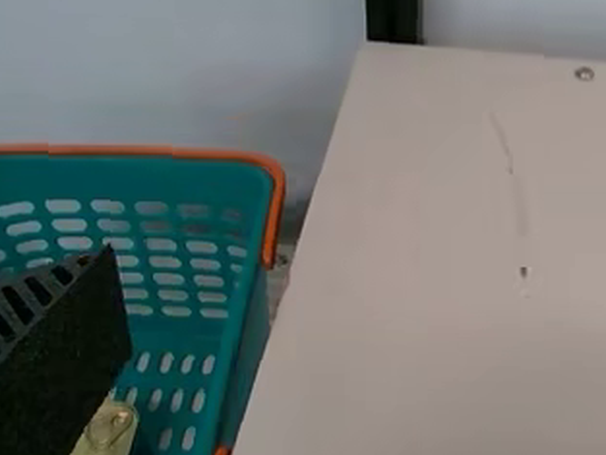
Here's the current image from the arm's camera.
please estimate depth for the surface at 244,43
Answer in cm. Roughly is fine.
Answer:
66 cm or so.
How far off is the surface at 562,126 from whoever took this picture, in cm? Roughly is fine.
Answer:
Depth: 49 cm.
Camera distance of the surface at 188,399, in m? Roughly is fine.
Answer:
I'd say 0.64 m.
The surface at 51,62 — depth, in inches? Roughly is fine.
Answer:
It's about 28 in away.
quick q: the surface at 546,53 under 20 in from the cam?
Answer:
nope
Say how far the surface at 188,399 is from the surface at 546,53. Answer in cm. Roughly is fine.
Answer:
Around 41 cm, point to point.
